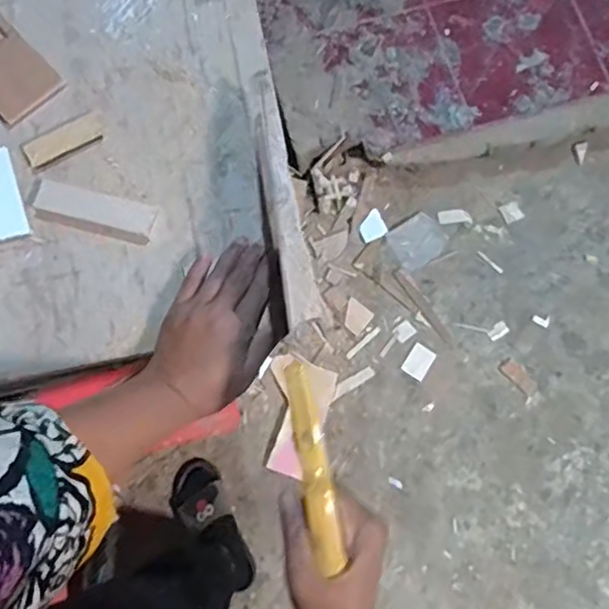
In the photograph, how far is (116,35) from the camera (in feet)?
1.971

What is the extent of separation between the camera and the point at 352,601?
15.92 inches

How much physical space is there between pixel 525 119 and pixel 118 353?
0.970 metres

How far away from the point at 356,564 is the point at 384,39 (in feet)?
3.647

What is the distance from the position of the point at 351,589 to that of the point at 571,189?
1.105m

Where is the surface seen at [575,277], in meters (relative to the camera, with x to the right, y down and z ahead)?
(0.549, -0.055, 1.231)

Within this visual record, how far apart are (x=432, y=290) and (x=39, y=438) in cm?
99.3

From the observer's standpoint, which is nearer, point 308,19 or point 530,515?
point 530,515

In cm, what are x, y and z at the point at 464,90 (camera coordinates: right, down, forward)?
(31.9, -42.8, 121.4)

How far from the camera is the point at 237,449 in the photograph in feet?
4.017

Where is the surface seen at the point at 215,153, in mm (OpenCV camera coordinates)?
(-83, -141, 578)

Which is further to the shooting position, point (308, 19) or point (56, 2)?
point (308, 19)

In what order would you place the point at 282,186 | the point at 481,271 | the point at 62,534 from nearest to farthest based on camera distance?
the point at 62,534
the point at 282,186
the point at 481,271

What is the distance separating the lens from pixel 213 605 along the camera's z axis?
1017 mm

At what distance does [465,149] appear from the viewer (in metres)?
1.215

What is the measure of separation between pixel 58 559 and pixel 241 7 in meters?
0.516

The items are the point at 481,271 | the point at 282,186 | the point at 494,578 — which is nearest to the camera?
the point at 282,186

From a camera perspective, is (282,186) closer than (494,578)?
Yes

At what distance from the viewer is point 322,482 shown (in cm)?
41.4

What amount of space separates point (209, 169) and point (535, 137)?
0.851 metres

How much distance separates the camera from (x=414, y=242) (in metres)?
1.269

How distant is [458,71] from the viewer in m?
1.224

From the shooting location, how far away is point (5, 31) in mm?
595
